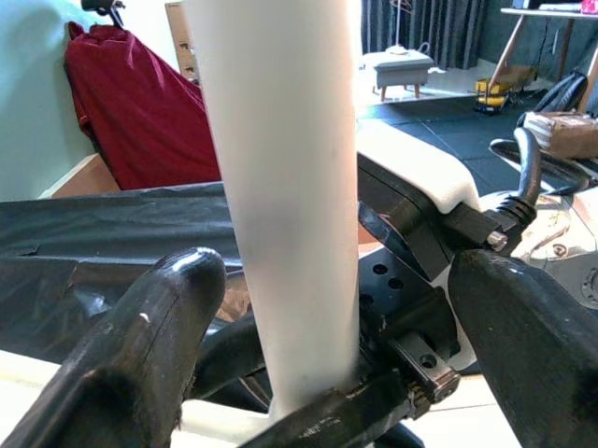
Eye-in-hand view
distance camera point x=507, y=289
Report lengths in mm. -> It's about 75mm away.
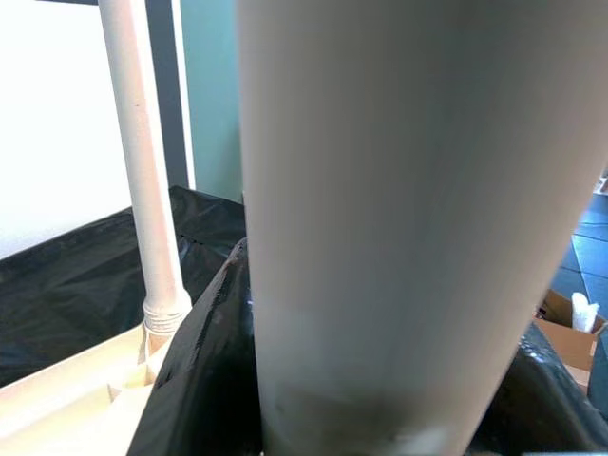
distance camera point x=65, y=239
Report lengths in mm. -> It's about 673mm away.
